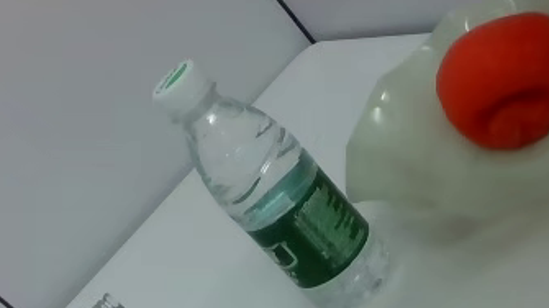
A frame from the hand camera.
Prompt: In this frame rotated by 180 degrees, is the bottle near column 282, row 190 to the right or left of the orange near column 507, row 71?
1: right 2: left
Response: 1

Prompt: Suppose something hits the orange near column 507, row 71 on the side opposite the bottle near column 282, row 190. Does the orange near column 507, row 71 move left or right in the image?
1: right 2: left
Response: 2

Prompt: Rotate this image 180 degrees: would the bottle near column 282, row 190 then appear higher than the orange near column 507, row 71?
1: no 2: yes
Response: 2

